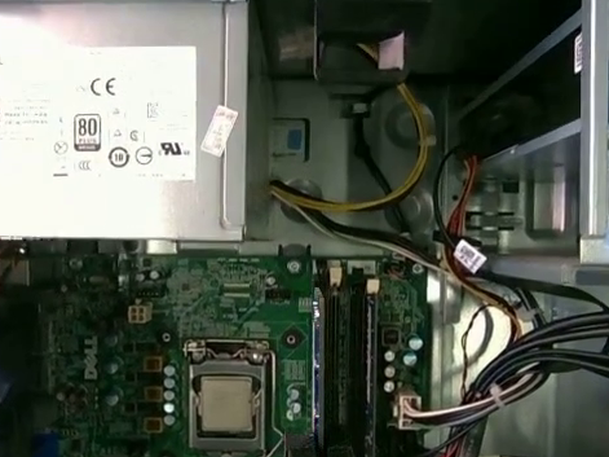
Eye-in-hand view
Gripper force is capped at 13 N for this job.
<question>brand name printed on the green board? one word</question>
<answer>Dell</answer>
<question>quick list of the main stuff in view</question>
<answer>power supply, motherboard, CPU, RAM slots, cables, metal case</answer>
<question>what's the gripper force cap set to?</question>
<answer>The gripper force cap is 13 N.</answer>
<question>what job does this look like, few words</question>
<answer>Desktop PC assembly or disassembly</answer>
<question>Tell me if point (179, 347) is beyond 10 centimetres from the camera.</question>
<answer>Yes.</answer>
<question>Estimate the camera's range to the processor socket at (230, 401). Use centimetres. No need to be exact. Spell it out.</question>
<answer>Thirty centimetres.</answer>
